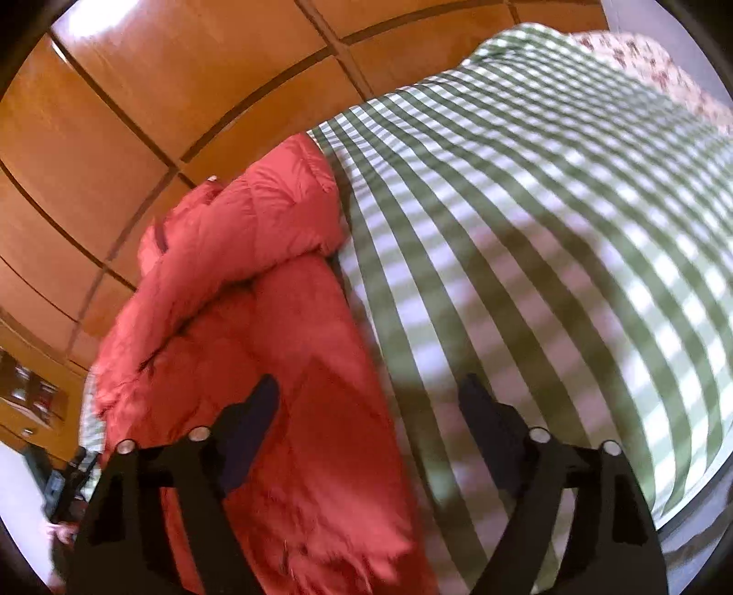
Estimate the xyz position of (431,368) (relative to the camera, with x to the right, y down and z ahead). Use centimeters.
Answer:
(3.1, 2.8, 12.7)

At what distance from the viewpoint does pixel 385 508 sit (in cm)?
9.0

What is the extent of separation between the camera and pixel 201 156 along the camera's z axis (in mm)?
437

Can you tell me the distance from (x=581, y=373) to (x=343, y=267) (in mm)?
157

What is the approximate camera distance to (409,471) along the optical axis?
4.21 inches

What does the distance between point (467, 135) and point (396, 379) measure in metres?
0.24

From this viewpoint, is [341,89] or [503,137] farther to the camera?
[341,89]

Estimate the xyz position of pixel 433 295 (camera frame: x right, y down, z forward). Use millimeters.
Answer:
(37, -7, 148)

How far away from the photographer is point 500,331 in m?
0.12

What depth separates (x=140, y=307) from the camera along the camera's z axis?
20.5 cm

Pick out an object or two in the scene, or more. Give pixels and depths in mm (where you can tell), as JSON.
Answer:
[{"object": "green-and-white checked sheet", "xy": [527, 237], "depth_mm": 138}, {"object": "crumpled red-orange garment", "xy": [256, 293], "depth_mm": 188}, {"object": "checked bedcover", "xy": [550, 275], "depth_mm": 121}, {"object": "floral-print fabric", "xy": [642, 60]}]

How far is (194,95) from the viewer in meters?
0.33

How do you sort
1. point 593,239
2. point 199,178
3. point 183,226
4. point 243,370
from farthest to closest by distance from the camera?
1. point 199,178
2. point 183,226
3. point 243,370
4. point 593,239

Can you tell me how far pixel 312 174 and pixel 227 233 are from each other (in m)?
0.09

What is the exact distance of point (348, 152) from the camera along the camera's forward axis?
0.978 feet

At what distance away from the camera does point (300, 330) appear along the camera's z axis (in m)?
0.15

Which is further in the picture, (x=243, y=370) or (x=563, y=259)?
(x=243, y=370)

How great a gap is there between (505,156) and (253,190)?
8.60 inches
